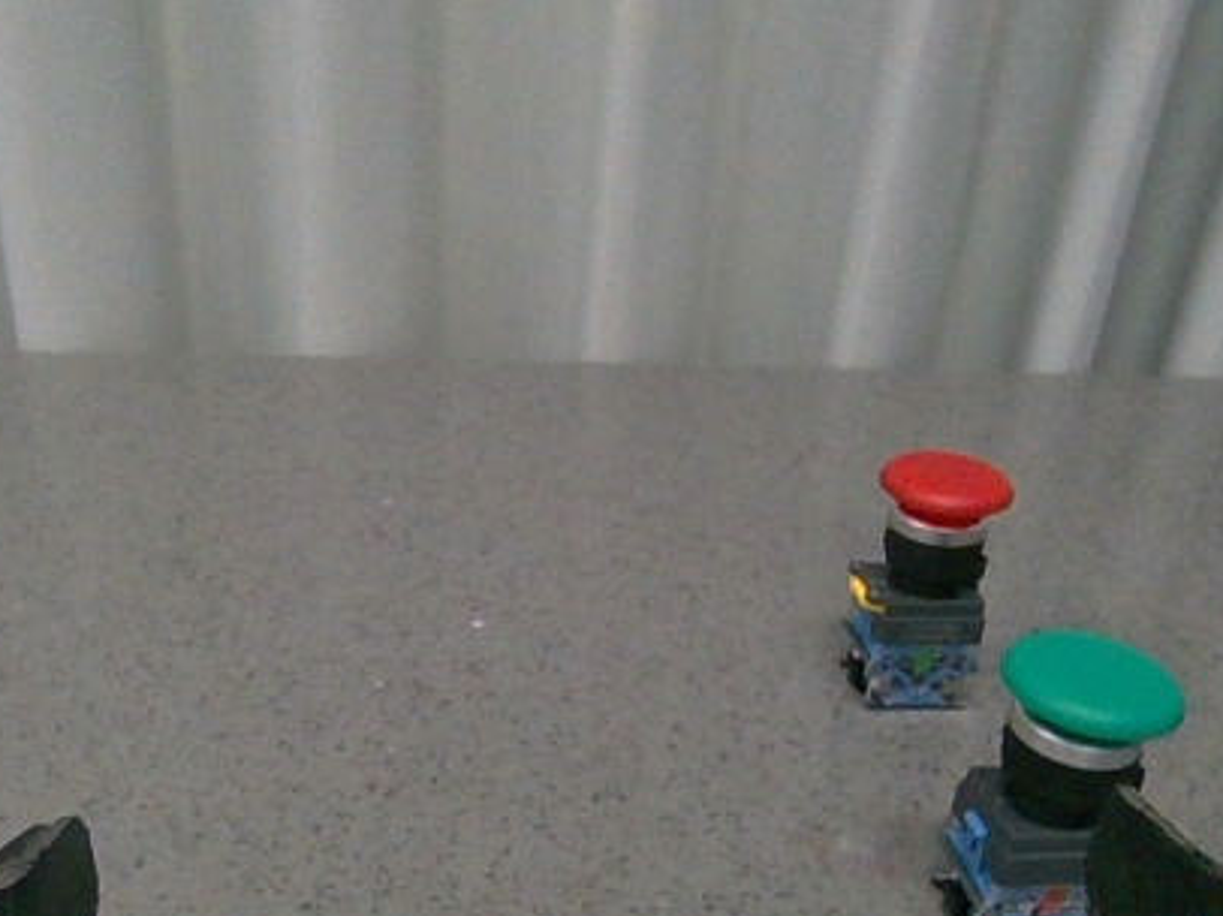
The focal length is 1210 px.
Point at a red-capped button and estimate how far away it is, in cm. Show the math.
Pixel: (938, 486)
Opposite edges: (880, 476), (1010, 502)
Span in the image = sqrt((1010 - 880)**2 + (502 - 476)**2) = 133 px
True span ~ 3.7 cm
Depth = focal length * true span / span in the image = 1210 * 3.7 / 133 = 33.7 cm
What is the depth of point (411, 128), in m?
0.642
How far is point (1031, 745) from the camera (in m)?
0.271
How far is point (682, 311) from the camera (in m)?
0.681
